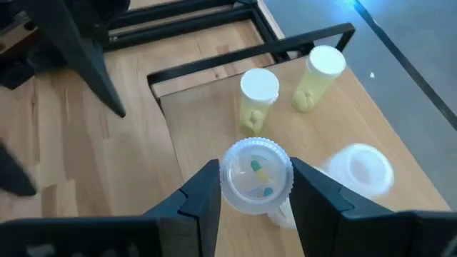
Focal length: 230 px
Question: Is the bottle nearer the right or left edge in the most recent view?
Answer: Right

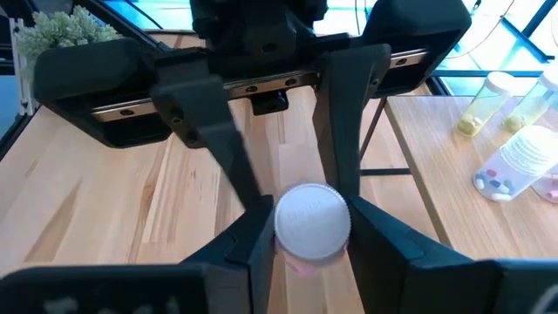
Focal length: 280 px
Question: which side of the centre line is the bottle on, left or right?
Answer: Right

